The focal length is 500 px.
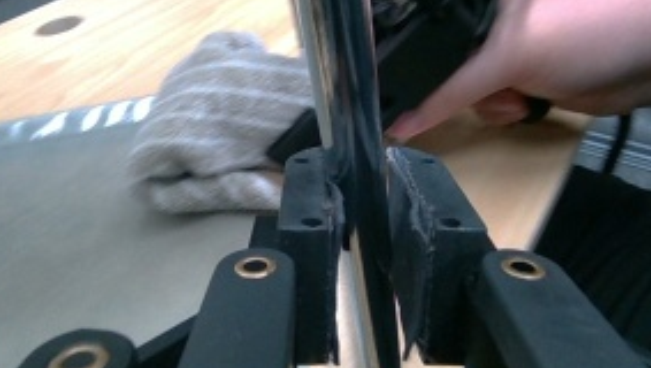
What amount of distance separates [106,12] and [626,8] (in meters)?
0.50

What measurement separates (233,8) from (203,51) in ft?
0.87

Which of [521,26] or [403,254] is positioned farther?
[521,26]

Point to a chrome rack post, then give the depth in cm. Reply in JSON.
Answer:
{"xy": [343, 56], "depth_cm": 8.3}

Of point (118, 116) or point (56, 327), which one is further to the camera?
point (118, 116)

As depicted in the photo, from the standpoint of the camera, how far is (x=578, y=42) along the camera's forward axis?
21.5 cm

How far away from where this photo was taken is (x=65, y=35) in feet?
1.64

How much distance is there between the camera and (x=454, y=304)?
0.08m

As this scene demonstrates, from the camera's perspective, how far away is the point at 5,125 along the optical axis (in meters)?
0.38

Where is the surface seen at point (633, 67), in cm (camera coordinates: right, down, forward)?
(14.0, -5.3, 22.8)

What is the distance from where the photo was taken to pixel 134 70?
41.8cm

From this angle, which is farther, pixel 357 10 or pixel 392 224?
pixel 392 224

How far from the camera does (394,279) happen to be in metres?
0.10

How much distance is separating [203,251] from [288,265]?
0.19 meters

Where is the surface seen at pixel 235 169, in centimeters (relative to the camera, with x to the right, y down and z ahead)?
(-4.6, -0.8, 25.7)

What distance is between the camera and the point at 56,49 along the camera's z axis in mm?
473

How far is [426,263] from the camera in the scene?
0.265 ft

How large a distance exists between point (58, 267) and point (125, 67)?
0.22 m
